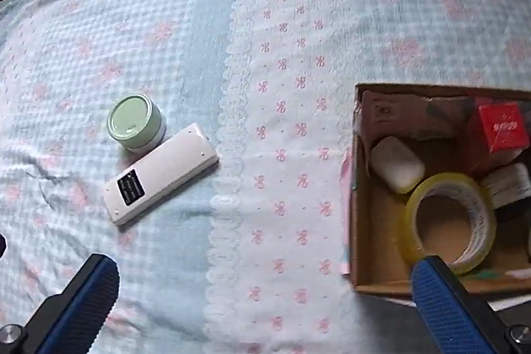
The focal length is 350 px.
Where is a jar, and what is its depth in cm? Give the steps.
Position in the image: (135, 122)
Edges: (118, 143), (156, 105)
Span in pixels = √((156 − 118)² + (143 − 105)²) = 54 px
Physical span ≈ 6.7 cm
Depth = focal length × physical span ÷ span in pixels = 350 × 6.7 ÷ 54 = 43.4 cm
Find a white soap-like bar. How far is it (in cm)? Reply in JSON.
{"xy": [397, 164], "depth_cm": 33.8}
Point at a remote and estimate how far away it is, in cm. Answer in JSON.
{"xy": [160, 181], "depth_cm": 40.5}
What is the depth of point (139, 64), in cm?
49.5
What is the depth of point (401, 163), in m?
0.34
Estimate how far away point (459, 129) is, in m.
0.32
